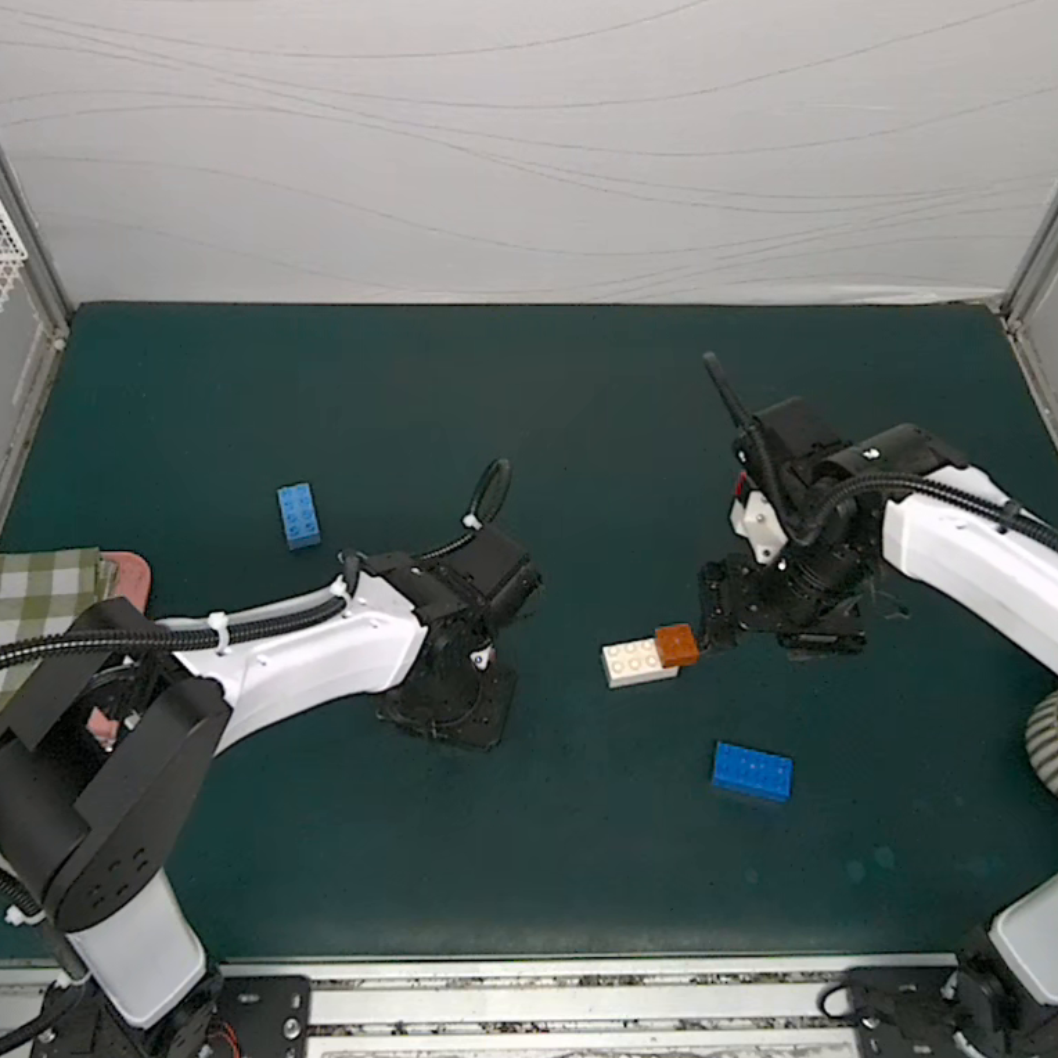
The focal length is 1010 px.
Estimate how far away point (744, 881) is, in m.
0.824
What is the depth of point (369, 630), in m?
0.603
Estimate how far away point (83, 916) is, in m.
0.456
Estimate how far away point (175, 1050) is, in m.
0.657
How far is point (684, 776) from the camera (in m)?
0.882
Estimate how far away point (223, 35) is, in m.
0.999
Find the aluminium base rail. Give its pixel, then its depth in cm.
(589, 1024), 76.3 cm
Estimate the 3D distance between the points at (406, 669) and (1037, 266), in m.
0.957
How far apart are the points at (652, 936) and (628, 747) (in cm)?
15.5
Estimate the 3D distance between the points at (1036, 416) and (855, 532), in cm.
65.3
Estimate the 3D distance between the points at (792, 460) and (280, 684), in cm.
37.4
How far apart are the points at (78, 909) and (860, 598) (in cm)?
51.1
